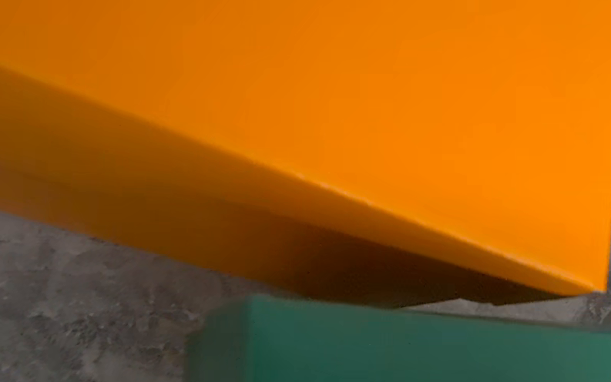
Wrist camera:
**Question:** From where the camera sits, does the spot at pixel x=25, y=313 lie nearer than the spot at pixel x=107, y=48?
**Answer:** No

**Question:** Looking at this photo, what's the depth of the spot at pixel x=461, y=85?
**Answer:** ~9.0 centimeters

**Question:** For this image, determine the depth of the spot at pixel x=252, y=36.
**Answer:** ~8.1 centimeters

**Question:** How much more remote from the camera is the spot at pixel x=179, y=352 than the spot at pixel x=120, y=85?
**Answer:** ~10.3 centimeters

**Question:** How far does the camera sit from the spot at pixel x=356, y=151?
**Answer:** ~8.2 centimeters

